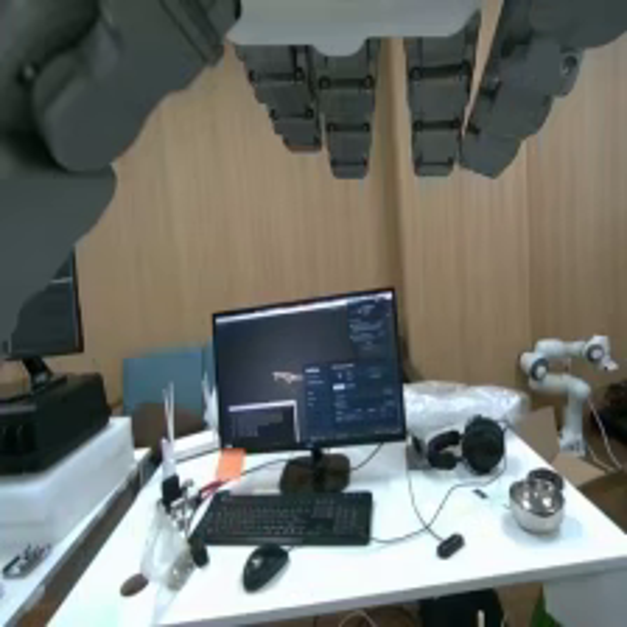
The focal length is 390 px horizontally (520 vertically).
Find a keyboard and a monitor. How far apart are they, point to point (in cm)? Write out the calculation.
Keyboard: at (345, 519), depth ≈ 93.6 cm
Monitor: at (326, 373), depth ≈ 110.9 cm
Difference across the image ≈ 25.2 cm
Depth difference = 110.9 - 93.6 = 17.3 cm
Distance = √(difference across the image² + depth difference²) = √(25.2² + 17.3²) = 30.6 cm
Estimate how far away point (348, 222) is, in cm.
278.8
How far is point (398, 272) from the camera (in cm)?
275.1
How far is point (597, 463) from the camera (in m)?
2.503
